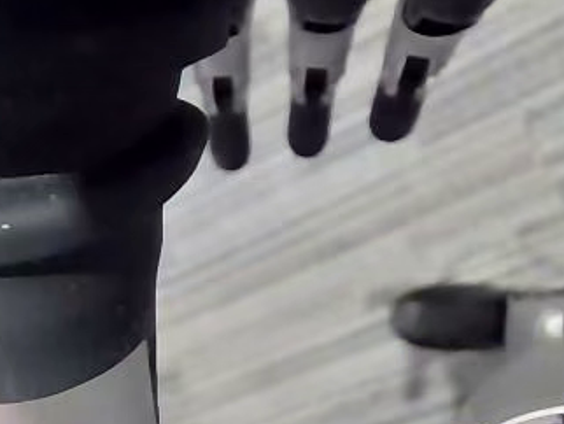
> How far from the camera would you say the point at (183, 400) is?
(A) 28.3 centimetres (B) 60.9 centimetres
B
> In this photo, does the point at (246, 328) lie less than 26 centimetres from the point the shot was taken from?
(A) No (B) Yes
A
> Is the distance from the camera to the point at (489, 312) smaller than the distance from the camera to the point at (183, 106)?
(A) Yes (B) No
B
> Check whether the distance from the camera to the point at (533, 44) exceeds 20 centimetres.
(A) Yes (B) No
A
